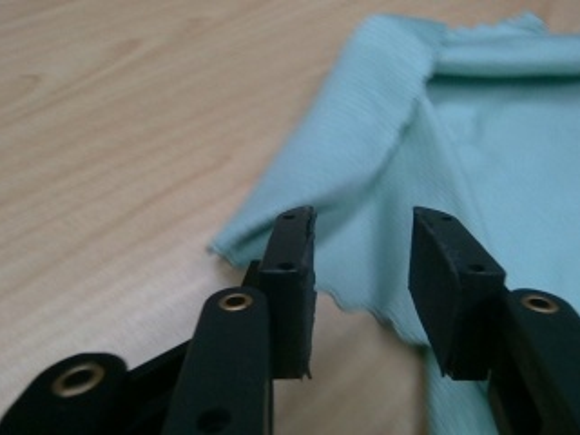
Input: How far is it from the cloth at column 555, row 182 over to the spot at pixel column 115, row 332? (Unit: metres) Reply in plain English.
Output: My estimate is 0.183 meters.
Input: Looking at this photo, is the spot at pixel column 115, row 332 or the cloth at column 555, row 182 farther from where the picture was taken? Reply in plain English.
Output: Looks like the cloth at column 555, row 182.
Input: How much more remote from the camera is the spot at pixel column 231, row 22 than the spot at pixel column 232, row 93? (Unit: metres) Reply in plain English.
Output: Roughly 0.030 meters farther from the camera.
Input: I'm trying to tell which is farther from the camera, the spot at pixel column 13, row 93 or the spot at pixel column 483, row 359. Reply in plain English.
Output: The spot at pixel column 13, row 93 is farther.
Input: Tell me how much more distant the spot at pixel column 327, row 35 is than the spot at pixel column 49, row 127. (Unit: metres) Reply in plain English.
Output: Roughly 0.035 meters.
